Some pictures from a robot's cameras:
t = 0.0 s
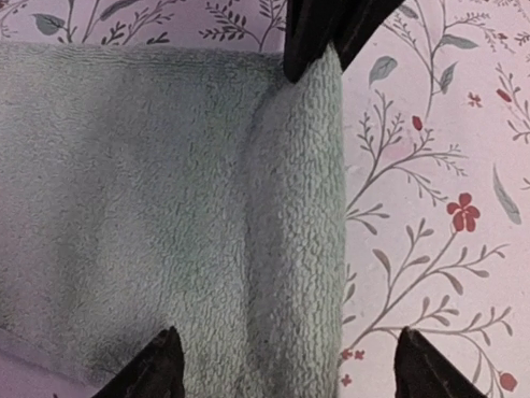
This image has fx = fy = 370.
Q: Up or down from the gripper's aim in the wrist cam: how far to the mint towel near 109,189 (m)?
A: 0.025 up
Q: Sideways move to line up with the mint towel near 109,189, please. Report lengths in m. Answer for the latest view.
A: 0.067 left
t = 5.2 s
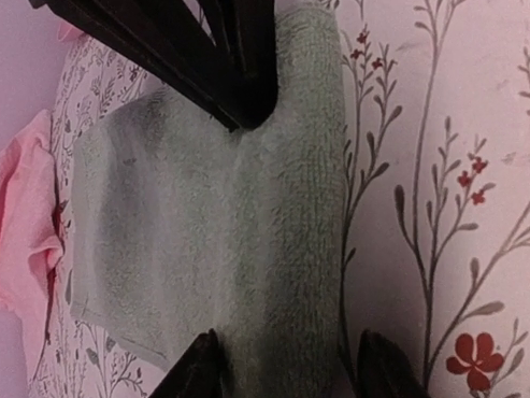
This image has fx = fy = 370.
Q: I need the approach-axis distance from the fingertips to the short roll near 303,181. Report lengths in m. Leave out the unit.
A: 0.033
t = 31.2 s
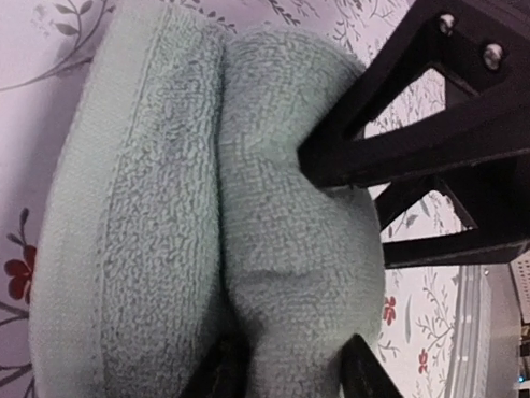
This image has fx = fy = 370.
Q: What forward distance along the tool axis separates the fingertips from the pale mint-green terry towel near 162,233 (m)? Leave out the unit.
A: 0.005
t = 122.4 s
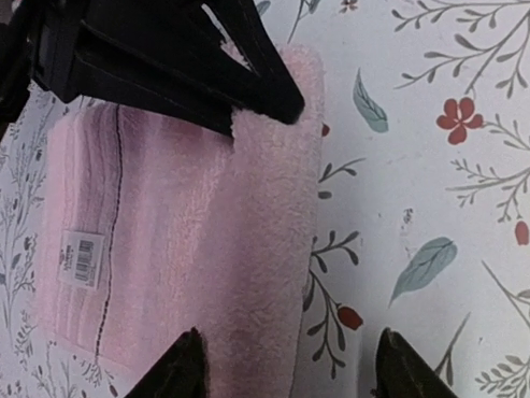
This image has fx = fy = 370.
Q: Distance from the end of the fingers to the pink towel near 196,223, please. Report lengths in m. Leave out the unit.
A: 0.071
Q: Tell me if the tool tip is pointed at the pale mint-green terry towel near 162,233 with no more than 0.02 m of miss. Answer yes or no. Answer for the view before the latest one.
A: no
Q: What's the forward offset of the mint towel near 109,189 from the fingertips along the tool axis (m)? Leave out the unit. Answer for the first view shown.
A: 0.045
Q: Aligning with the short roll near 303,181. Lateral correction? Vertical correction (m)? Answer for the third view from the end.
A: 0.004 right, 0.036 up
